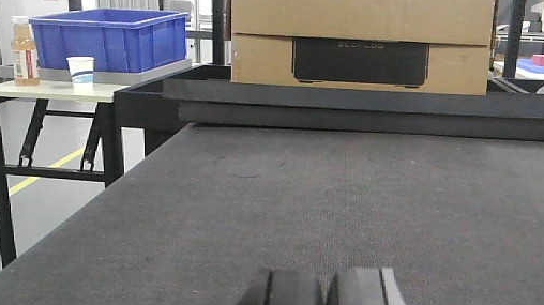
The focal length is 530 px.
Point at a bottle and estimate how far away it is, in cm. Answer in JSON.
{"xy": [25, 49], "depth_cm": 138.4}
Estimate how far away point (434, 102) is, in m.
0.912
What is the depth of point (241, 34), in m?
0.936
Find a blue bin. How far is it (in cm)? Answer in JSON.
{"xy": [111, 37], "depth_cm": 143.9}
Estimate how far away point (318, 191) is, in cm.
66.2
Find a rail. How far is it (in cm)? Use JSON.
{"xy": [413, 98], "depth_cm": 91.2}
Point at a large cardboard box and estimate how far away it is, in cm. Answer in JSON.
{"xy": [360, 25], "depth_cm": 91.8}
